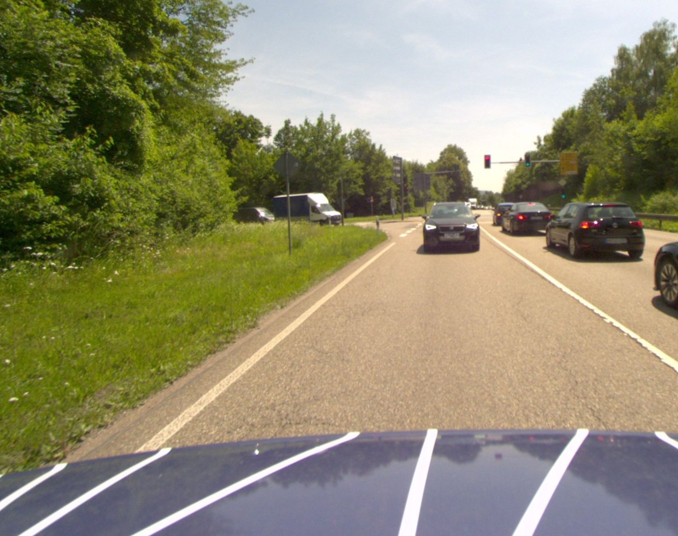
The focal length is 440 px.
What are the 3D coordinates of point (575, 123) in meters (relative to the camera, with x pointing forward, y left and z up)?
(52.16, -31.39, 18.85)

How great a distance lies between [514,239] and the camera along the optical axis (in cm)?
1828

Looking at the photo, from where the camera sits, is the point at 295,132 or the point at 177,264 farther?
the point at 295,132

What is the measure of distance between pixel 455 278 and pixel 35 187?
797cm

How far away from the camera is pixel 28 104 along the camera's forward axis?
967 cm

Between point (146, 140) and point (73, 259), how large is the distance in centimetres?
370

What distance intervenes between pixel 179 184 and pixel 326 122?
53.7 metres

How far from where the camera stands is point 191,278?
1047 centimetres

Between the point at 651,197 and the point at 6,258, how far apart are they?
31.9m

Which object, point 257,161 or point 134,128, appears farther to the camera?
point 257,161

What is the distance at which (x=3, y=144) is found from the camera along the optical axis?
26.5 ft

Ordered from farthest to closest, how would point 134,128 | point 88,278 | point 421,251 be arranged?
1. point 421,251
2. point 134,128
3. point 88,278

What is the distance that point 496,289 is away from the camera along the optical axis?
26.7 ft

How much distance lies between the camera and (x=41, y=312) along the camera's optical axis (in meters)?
7.65

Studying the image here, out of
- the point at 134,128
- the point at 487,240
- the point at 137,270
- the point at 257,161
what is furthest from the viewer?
the point at 257,161

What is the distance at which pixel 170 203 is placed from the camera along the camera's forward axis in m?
14.5

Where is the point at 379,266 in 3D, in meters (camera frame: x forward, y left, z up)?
(11.73, -1.17, 0.05)

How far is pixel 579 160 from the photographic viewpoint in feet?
156

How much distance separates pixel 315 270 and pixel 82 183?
199 inches

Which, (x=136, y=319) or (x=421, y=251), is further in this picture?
(x=421, y=251)

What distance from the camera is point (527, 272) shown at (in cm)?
960

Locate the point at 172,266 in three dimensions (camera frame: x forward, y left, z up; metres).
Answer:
(11.92, 3.79, 0.14)

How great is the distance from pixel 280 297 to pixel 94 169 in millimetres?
4634
